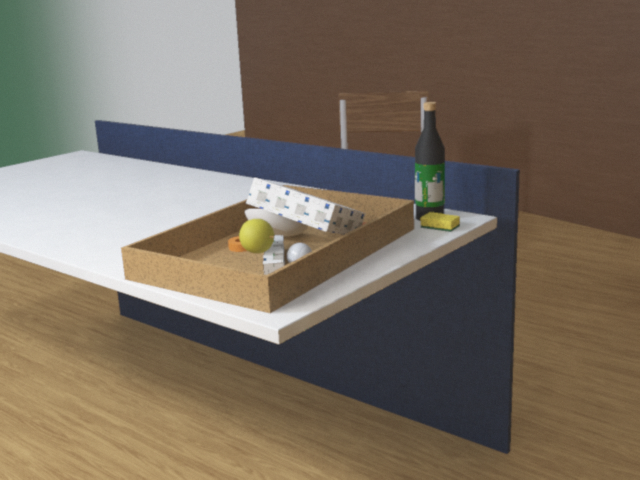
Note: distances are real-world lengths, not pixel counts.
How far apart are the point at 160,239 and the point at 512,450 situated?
1.263m

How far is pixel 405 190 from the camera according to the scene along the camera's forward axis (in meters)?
2.334

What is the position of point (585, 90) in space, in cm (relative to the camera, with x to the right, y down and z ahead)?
(140.9, -79.3, 421.8)

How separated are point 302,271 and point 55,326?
7.024ft

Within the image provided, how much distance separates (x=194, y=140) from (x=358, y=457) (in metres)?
1.261

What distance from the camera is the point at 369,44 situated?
5.447m

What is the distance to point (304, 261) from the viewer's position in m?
1.602

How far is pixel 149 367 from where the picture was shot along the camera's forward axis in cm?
300.1

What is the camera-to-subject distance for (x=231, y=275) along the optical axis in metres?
1.556

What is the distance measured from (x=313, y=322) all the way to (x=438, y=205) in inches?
25.46

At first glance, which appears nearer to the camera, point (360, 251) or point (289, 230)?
point (360, 251)

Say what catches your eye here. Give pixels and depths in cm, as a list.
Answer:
- bottle [429, 167]: 200.6 cm
- bowl [278, 222]: 188.0 cm

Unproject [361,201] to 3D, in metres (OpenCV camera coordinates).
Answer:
(0.107, -0.099, 2.051)

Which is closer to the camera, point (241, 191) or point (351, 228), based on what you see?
point (351, 228)

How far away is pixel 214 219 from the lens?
195.2 cm

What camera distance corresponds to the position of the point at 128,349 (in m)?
3.160

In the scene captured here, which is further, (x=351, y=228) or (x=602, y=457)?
(x=602, y=457)

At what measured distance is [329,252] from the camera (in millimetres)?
1677
